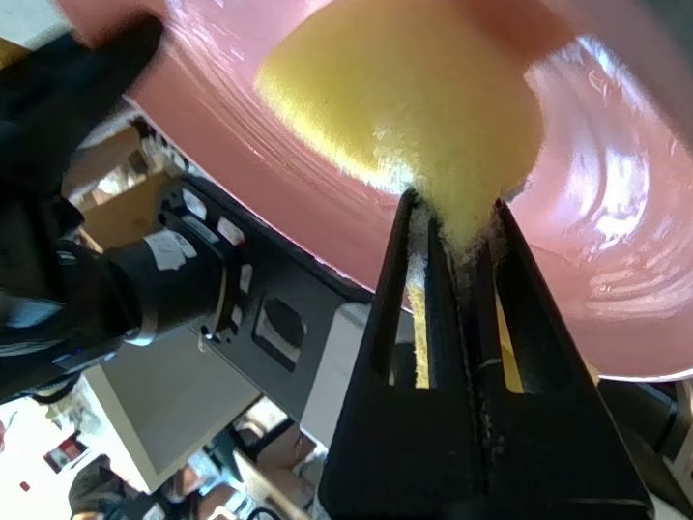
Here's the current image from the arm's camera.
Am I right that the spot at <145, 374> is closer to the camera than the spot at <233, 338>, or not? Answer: Nope
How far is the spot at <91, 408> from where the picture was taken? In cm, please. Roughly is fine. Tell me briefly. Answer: Depth: 154cm.
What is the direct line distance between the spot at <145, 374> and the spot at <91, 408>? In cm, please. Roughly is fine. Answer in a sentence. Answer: My estimate is 15cm.
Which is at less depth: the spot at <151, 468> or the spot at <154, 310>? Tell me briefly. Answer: Going with the spot at <154, 310>.
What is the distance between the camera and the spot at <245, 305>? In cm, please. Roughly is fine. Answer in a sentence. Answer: Its depth is about 57cm.
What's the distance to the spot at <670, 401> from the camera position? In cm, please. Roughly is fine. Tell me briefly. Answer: Looks like 50cm.
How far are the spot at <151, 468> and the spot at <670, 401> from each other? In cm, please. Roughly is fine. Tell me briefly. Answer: Best guess: 150cm.
